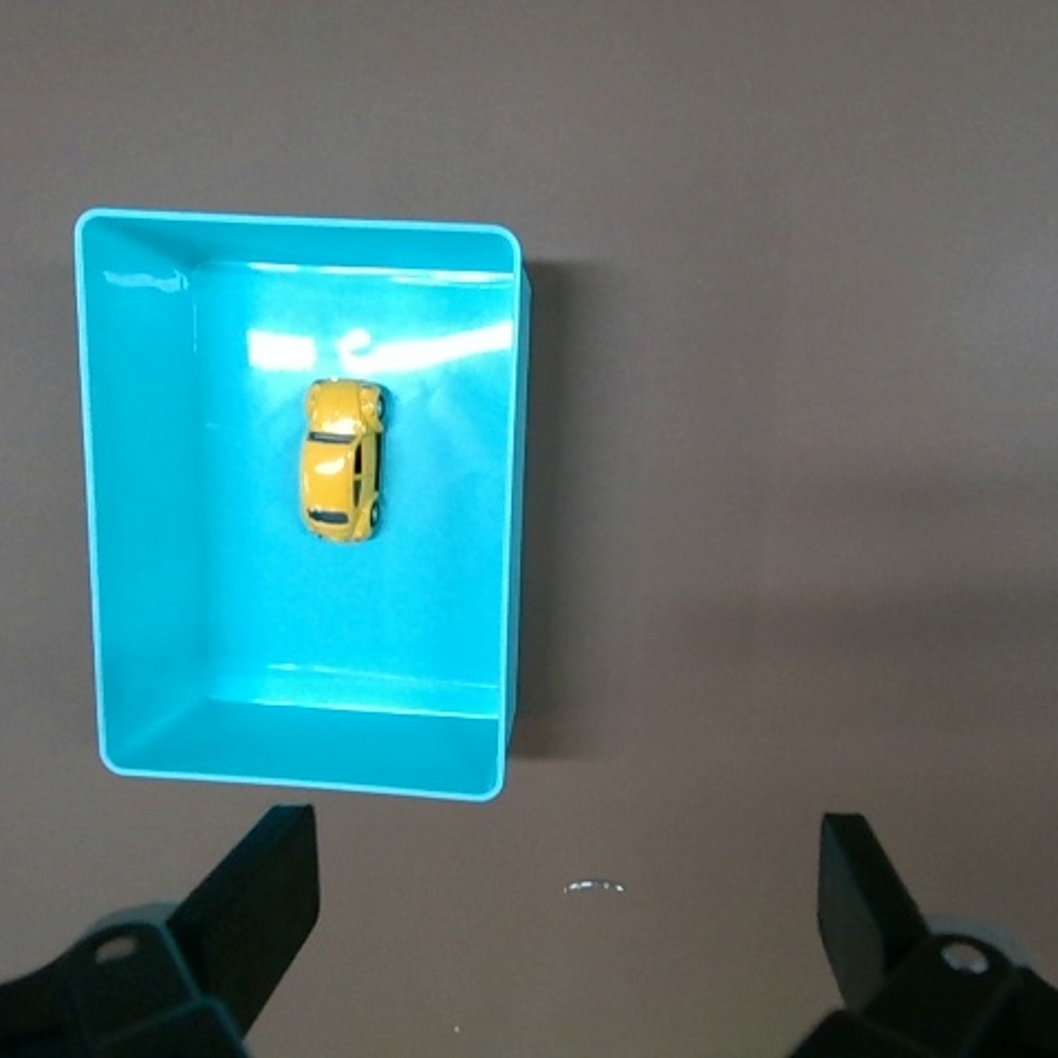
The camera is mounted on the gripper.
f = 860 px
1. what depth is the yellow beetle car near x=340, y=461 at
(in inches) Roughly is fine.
21 in
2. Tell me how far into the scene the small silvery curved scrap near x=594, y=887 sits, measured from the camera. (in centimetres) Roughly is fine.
61 cm
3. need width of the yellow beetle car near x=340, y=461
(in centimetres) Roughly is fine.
5 cm
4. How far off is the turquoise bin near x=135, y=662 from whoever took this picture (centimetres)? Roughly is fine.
51 cm
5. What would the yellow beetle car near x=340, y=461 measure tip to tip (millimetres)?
102 mm
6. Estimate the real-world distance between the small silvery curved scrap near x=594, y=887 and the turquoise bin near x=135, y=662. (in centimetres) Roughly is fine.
34 cm
